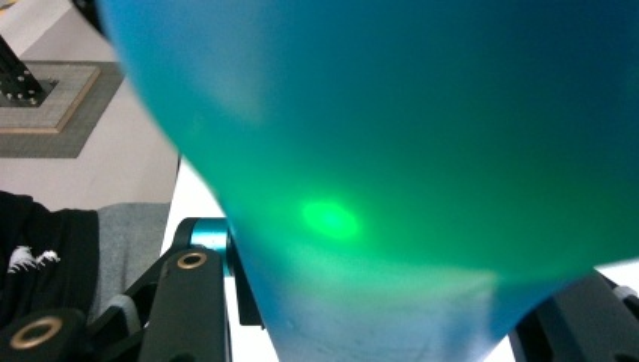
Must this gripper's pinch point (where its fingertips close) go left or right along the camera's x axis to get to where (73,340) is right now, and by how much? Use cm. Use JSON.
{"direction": "left", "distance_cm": 5.1}

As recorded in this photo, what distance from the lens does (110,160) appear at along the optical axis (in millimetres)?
1167

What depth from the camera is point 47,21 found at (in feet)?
5.70

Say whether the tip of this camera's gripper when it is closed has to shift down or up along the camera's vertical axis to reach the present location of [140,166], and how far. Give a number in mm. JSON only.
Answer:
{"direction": "up", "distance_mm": 56}

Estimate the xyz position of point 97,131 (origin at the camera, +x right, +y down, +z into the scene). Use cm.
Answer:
(-85.7, -18.8, 125.8)

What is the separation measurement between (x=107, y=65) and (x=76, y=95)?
23.8cm

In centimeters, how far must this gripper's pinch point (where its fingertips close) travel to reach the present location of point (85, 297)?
30.7

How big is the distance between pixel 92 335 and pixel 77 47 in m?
2.06

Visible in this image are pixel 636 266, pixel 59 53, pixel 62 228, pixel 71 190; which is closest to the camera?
pixel 636 266

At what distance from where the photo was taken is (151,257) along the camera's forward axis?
0.33 meters

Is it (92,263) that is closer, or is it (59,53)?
(92,263)

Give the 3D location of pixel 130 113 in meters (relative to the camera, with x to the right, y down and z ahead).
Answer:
(-0.771, -0.273, 1.333)

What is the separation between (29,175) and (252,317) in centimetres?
141.4

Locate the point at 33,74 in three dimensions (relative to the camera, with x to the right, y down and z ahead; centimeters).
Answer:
(-127.4, -47.3, 145.6)

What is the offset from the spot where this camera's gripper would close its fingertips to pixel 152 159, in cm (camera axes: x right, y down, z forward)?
(-60.9, -8.4, 106.8)

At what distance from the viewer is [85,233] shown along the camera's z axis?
340mm

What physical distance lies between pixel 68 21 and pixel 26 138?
3.088 feet

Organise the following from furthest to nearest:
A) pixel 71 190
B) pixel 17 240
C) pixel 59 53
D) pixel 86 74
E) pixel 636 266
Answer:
pixel 59 53 > pixel 86 74 > pixel 71 190 > pixel 17 240 > pixel 636 266

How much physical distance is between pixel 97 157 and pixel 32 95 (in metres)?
0.50

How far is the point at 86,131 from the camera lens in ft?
4.12

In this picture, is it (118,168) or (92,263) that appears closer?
(92,263)

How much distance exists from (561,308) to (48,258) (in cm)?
38.3

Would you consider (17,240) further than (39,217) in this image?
No

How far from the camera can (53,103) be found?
134.5cm

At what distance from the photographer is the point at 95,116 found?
131.2cm

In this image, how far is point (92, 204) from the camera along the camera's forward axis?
1050 millimetres

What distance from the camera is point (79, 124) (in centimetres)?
128.3
